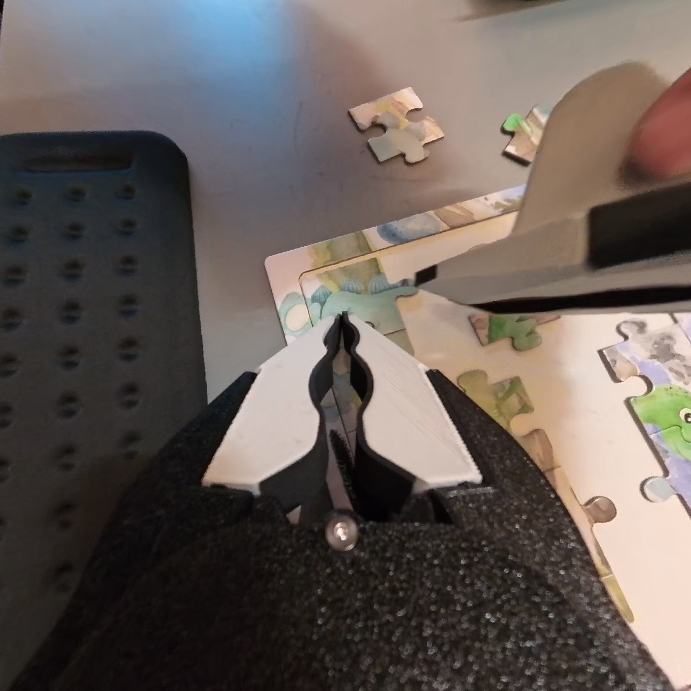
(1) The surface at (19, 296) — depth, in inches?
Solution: approximately 5.3 in
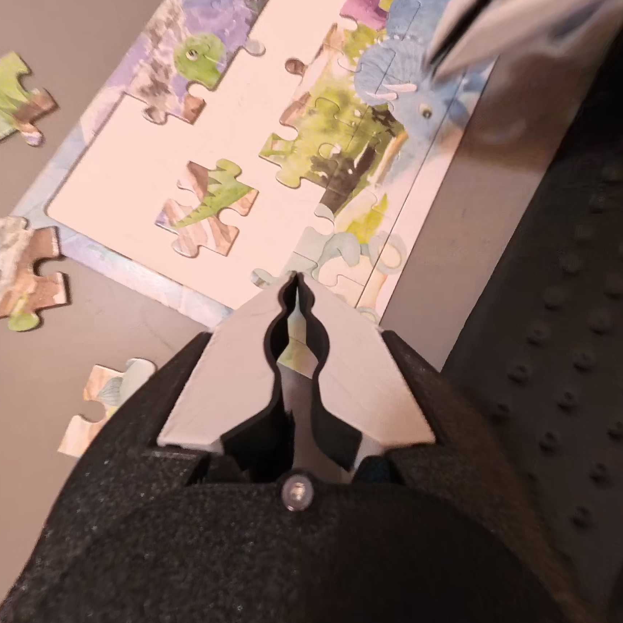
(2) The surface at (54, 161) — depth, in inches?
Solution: approximately 6.6 in
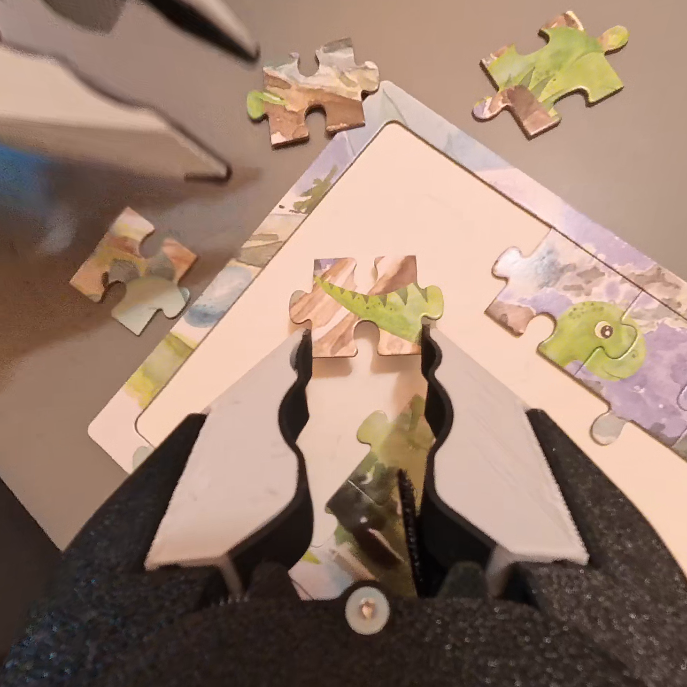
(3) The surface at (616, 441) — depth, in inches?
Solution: approximately 5.6 in
